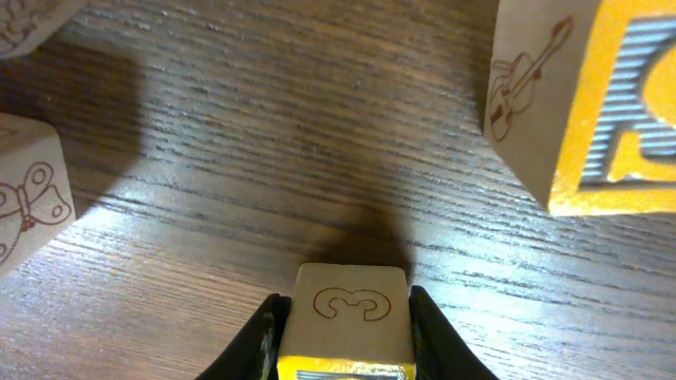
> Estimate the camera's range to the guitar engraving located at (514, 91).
The depth is 5.7 cm.
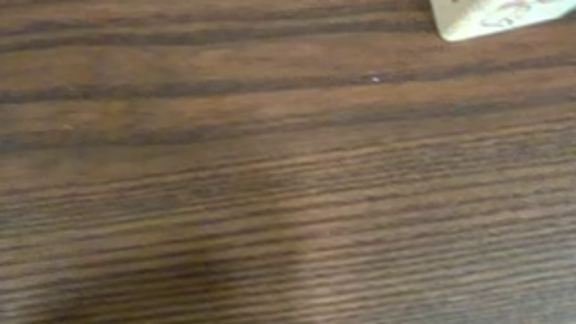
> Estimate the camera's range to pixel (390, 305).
The depth is 13.3 cm.
